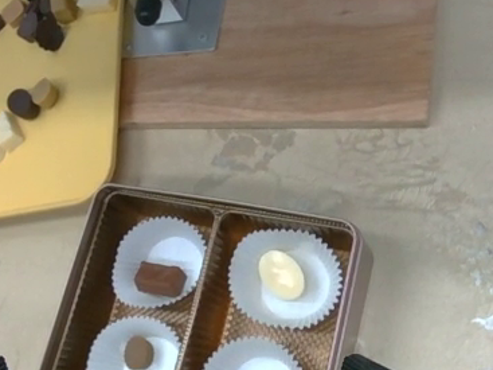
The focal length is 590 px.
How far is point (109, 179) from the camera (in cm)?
48.2
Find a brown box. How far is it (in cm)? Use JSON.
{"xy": [203, 318], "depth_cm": 40.2}
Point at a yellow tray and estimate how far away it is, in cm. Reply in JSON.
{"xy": [57, 170], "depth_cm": 52.1}
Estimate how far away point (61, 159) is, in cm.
52.2
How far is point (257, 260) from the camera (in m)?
0.413
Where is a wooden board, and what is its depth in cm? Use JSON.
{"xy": [321, 62], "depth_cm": 44.6}
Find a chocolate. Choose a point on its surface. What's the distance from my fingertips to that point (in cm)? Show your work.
Where the fingertips would meet: pixel (174, 365), depth: about 14.6 cm
Chocolate: pixel (159, 280), depth: about 43.9 cm
Forward = object depth - fingertip depth = 43.9 - 14.6 = 29.3 cm
Right of the fingertips: about -1.6 cm
Down from the fingertips: about 0.8 cm
Straight-line distance = sqrt(forward^2 + right^2 + down^2) = sqrt(29.3^2 + (-1.6)^2 + 0.8^2) = 29.4 cm
